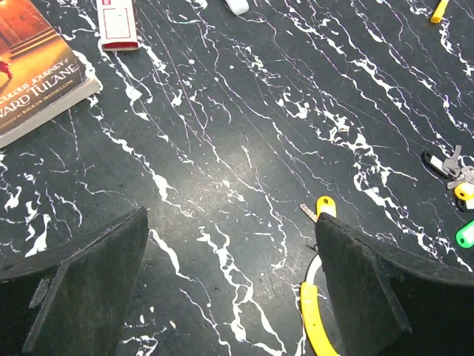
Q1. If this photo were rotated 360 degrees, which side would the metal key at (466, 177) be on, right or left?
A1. Right.

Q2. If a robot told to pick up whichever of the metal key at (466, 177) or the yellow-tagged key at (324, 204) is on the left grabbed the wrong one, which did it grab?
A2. The metal key.

